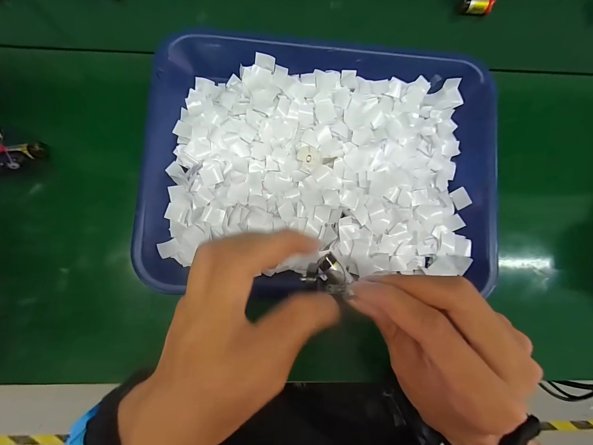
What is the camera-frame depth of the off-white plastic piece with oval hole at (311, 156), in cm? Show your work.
Edges: (296, 158), (322, 158)
Real span parallel to the image plane ≈ 2.6 cm
Apparent span = 322 - 296 = 26 px
Focal length ≈ 260 px
Distance = focal length * real span / apparent span = 260 * 2.6 / 26 = 26.0 cm
